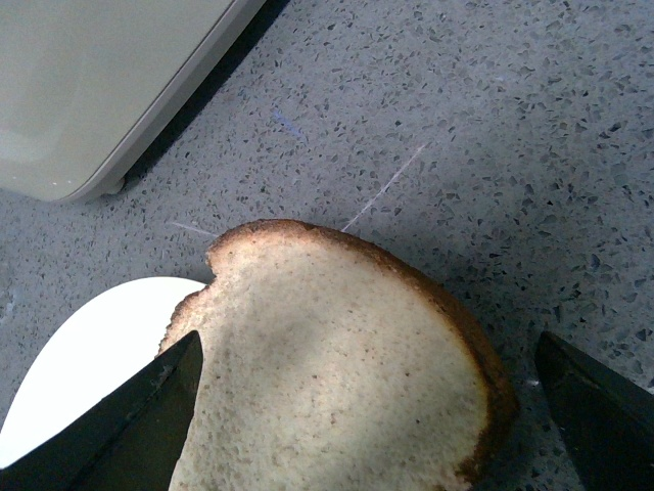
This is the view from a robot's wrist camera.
From the viewpoint of the camera, is the plate at x=112, y=337 to the right or left of the bread at x=351, y=377?
(A) right
(B) left
Answer: (B) left
Suppose the bread at x=351, y=377 doesn't move. Would the plate at x=112, y=337 have to travel farther from the camera or closer to the camera to reach it?
(A) closer
(B) farther
Answer: (A) closer
